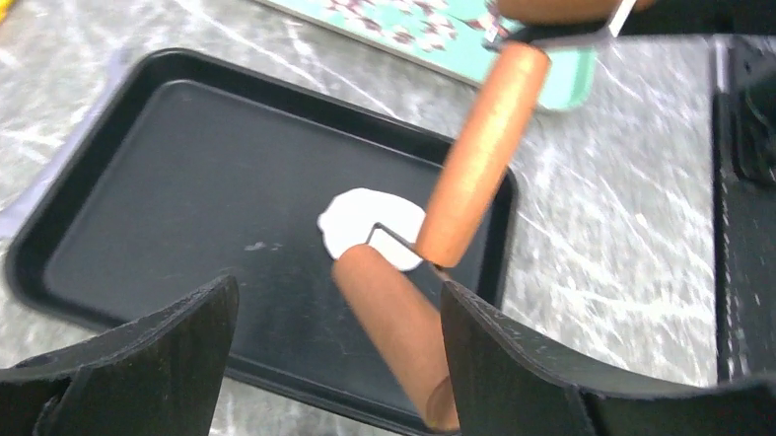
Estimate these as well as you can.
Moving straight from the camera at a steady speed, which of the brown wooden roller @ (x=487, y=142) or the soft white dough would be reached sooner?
The brown wooden roller
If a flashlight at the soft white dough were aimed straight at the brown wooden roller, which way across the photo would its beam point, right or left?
Right
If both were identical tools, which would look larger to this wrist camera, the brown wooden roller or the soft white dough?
The brown wooden roller
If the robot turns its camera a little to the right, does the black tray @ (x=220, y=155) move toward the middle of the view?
No
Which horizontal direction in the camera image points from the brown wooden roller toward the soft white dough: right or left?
Left
